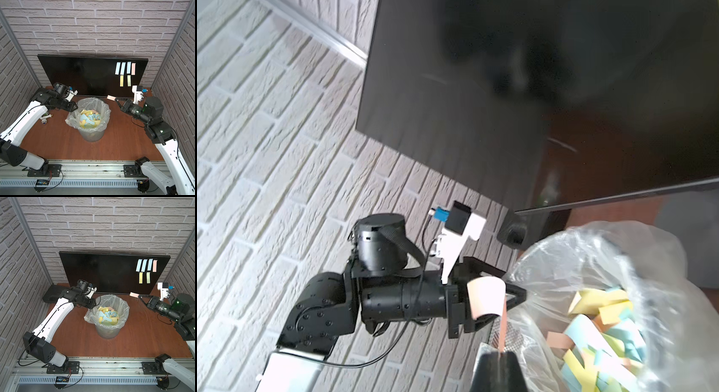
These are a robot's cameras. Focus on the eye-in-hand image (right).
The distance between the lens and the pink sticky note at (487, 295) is 34.7cm.
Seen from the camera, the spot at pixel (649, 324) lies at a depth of 17.7cm.
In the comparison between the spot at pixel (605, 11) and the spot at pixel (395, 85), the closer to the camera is the spot at pixel (605, 11).
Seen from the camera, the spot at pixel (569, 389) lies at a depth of 35.3cm.
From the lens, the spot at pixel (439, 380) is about 79.2cm away.
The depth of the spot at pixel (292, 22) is 82.1cm.
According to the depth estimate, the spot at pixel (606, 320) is 33.2cm from the camera.
